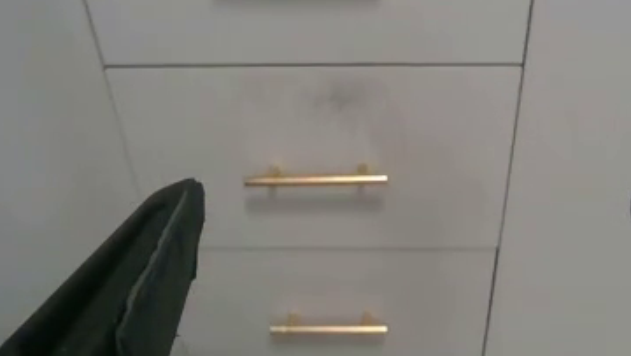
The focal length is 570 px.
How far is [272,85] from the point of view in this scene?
1.968 feet

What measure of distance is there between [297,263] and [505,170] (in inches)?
11.19

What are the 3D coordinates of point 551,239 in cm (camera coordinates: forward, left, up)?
(67.6, -29.0, -7.5)

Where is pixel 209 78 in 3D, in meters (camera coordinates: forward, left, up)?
(0.601, 0.105, 0.101)

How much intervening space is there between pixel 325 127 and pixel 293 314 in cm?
29.4

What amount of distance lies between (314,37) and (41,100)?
0.968ft

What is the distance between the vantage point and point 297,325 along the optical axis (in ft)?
2.607

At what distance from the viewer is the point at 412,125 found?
61.5 centimetres

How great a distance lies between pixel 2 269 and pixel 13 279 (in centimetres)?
2.0

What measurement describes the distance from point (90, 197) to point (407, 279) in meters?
0.394

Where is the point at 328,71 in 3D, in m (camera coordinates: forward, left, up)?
(0.588, -0.015, 0.108)

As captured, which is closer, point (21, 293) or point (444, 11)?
point (444, 11)

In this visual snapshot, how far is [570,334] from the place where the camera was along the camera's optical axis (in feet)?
2.466

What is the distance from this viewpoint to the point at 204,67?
596 mm

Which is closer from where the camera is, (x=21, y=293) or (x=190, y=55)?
(x=190, y=55)

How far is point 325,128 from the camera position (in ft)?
2.048

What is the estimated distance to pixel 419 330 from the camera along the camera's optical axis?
769 millimetres

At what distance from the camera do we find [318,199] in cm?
67.1

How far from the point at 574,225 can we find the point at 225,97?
428 millimetres

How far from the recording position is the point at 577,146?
1.990ft
